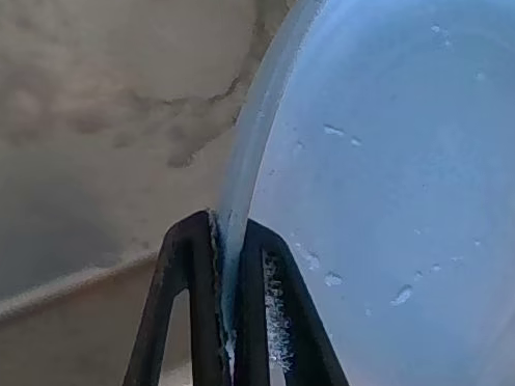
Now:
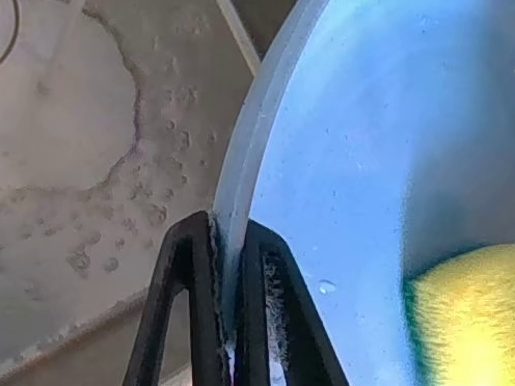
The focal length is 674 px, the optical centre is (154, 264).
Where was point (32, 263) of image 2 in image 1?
[123, 172]
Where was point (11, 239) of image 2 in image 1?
[106, 144]
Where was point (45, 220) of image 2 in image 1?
[142, 130]
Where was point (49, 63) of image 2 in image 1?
out of view
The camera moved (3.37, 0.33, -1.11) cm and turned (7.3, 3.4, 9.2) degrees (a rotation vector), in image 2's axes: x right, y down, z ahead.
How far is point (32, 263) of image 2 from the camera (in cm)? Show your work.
Same point in image 1: (123, 172)
Lens distortion: small
Corrected for the turn = (123, 172) rotated by (-7.3, -3.4, -9.2) degrees = (76, 267)
Shift in x = 76 - 32 = 44 px
Pixels from centre = 76 - 154 = -78 px
Depth = (focal length * move right - pixels from centre * move ahead) / shift = (674 * 3.37 - (-78) * (-1.11)) / 44 = (2271.38 - 86.58) / 44 = 2184.8 / 44 = 49.7 cm
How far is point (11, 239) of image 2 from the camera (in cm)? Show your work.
Same point in image 1: (106, 144)
Lens distortion: small
Corrected for the turn = (106, 144) rotated by (-7.3, -3.4, -9.2) degrees = (55, 243)
Shift in x = 55 - 11 = 44 px
Pixels from centre = 55 - 154 = -99 px
Depth = (focal length * move right - pixels from centre * move ahead) / shift = (674 * 3.37 - (-99) * (-1.11)) / 44 = (2271.38 - 109.89) / 44 = 2161.49 / 44 = 49.1 cm
